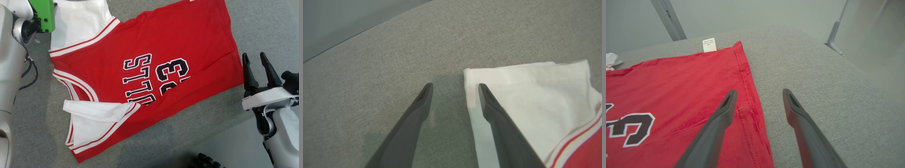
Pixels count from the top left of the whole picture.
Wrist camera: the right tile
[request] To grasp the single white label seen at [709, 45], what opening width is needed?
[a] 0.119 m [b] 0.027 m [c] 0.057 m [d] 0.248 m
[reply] b
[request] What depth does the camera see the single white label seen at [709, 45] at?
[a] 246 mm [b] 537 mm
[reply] a
